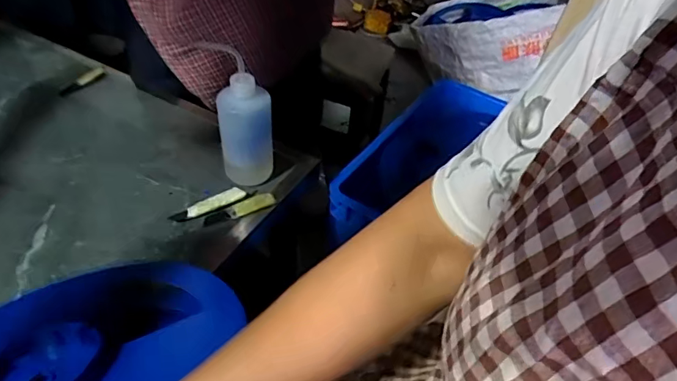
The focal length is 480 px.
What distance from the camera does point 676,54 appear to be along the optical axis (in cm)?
17.3

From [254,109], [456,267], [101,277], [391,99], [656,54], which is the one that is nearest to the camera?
[656,54]

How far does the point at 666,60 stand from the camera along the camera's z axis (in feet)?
0.574

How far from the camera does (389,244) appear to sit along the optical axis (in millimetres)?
316

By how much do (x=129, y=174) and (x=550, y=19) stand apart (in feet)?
4.087

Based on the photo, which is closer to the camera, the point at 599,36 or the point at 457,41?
the point at 599,36

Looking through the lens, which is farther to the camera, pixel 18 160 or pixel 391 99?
pixel 391 99

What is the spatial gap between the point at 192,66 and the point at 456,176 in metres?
0.673

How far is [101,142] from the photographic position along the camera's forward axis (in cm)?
74.1

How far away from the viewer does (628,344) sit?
0.465ft

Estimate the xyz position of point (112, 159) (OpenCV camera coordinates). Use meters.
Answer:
(-0.338, -0.047, 0.714)

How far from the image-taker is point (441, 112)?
3.248 feet

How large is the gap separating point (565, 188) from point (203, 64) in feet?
2.470

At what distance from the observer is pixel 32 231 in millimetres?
621

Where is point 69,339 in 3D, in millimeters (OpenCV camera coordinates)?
(-230, 128, 409)

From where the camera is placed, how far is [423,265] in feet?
1.016

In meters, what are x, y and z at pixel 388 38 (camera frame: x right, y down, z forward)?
(0.217, -0.654, 2.062)

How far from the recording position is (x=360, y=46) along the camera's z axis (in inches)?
53.87

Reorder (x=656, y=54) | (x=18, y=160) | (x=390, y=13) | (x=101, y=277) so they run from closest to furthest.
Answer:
(x=656, y=54)
(x=101, y=277)
(x=18, y=160)
(x=390, y=13)

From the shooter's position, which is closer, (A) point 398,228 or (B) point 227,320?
(A) point 398,228

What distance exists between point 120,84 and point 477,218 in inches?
31.18

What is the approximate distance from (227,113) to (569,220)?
0.505 metres

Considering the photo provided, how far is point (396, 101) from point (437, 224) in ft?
4.840
